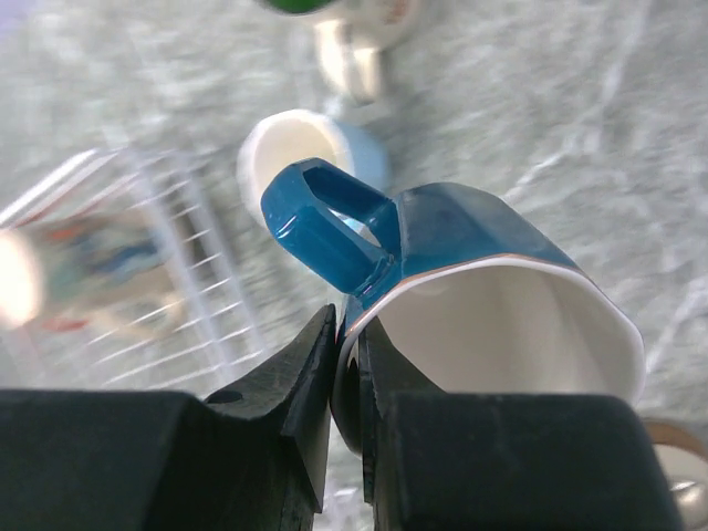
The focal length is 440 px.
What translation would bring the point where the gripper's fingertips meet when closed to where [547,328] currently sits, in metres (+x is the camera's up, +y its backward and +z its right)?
(-0.006, -0.018, 0.076)

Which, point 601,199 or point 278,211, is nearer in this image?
point 278,211

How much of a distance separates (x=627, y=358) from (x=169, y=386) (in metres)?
0.546

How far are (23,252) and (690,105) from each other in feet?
1.586

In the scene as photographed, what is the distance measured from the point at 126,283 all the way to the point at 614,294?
1.329 feet

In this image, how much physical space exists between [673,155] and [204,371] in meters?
0.508

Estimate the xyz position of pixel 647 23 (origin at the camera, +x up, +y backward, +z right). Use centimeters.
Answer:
(16.5, -29.7, 19.7)

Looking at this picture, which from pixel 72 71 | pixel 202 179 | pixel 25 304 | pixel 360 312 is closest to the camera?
pixel 360 312

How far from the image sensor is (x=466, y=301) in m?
0.187

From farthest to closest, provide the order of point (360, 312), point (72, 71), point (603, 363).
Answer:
point (72, 71) → point (603, 363) → point (360, 312)

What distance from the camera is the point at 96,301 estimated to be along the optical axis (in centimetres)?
35.6

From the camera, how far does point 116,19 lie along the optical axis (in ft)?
1.545

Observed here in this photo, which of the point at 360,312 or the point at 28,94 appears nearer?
the point at 360,312

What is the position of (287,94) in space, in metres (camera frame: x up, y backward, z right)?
(0.160, -0.411, -0.072)

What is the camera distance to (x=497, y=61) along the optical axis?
337 millimetres

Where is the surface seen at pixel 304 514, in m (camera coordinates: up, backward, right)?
(-0.044, -0.076, -0.010)

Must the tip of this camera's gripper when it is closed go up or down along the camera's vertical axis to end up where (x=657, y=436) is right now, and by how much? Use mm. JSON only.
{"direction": "down", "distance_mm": 110}

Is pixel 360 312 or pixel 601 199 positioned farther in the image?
pixel 601 199

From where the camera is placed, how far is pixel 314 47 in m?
0.391

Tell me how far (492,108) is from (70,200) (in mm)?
528

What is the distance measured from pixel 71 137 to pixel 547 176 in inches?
21.59

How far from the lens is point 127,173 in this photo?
50.9 centimetres

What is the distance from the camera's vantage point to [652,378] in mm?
337

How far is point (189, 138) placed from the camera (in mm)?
464

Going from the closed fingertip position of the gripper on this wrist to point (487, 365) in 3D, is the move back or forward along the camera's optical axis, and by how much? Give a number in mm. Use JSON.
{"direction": "forward", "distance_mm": 28}

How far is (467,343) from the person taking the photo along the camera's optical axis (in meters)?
0.183

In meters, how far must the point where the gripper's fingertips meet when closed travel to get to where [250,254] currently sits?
0.334
